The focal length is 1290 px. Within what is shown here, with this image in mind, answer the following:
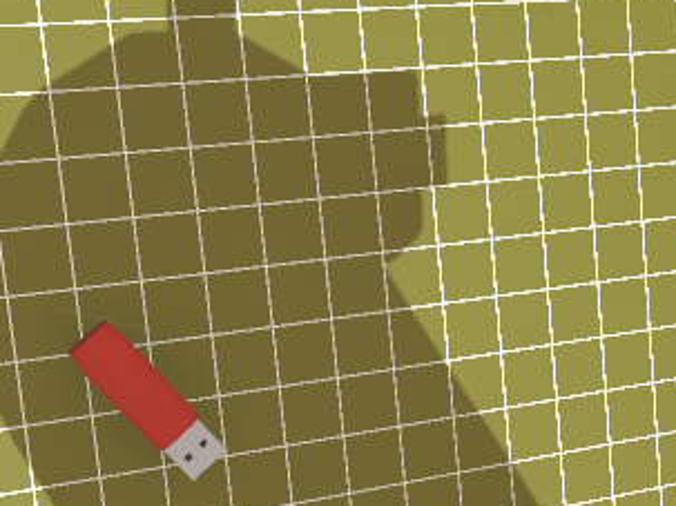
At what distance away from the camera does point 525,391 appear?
37.9cm

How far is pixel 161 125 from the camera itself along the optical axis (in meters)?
0.34

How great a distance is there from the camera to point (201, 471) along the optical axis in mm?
345

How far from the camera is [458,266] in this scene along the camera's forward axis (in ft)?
1.22

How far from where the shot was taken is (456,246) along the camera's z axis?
370mm

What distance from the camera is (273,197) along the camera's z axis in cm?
35.4

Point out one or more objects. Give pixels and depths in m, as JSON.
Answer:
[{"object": "plug", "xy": [146, 397], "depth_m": 0.337}]

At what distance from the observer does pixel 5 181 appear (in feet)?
1.10
